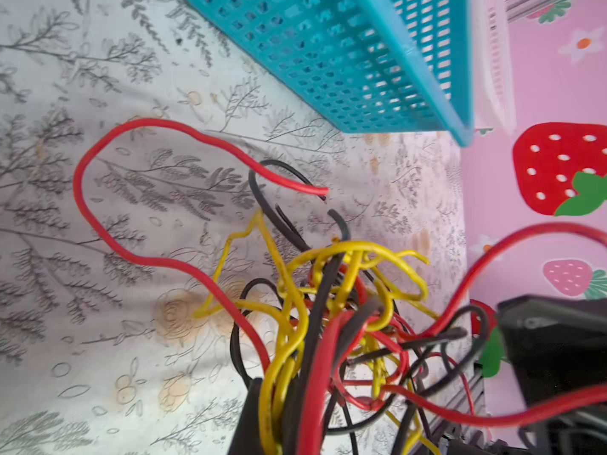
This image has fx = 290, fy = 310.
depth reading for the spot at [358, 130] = 27.8 centimeters.
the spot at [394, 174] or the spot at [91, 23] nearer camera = The spot at [91, 23].
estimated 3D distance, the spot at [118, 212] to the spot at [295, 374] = 11.4 centimeters.
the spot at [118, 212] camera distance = 13.5 centimeters.
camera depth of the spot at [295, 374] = 8.4 centimeters.
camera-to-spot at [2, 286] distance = 10.0 centimeters.
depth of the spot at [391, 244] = 37.0 centimeters.
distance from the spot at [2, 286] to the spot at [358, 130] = 26.8 centimeters.
